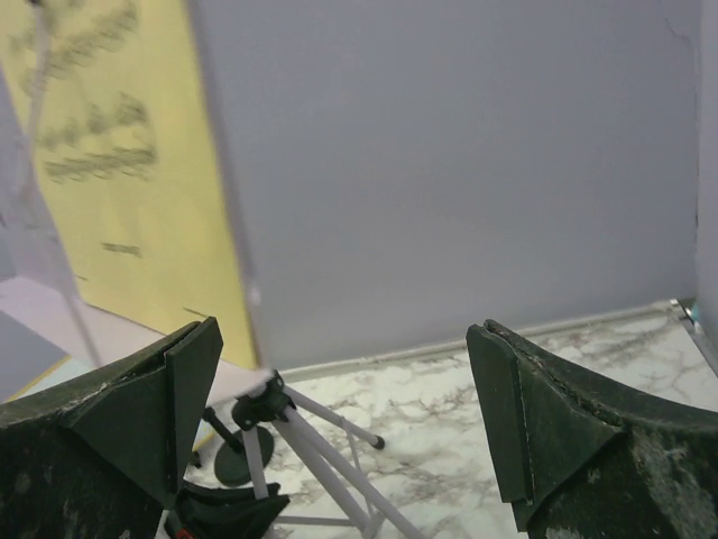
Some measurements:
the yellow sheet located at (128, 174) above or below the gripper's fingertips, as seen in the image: above
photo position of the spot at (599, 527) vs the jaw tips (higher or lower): lower
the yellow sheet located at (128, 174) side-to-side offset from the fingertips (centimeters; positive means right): -10.0
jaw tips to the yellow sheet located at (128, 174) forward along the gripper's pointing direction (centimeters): 8.1
